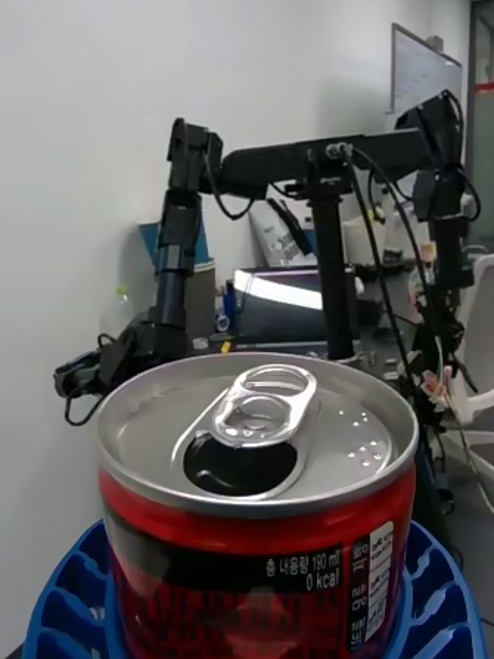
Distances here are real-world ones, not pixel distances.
The vector from point (369, 316) to point (109, 123) has a length of 1.0 metres.
The z-distance from the camera to point (142, 192) is 1.8 metres.
The depth of point (275, 304) is 1.7 metres.
When point (124, 130) and point (308, 114) are compared by camera distance, the farther is point (308, 114).
The straight-line distance between point (275, 304) and point (50, 279) is 0.6 metres.
Measured from the camera, the farther of point (109, 123) and point (369, 316) is point (369, 316).
Point (50, 279) has a depth from the camera of 1.5 metres.
distance from point (124, 130) to point (308, 114) is roughly 1.3 metres
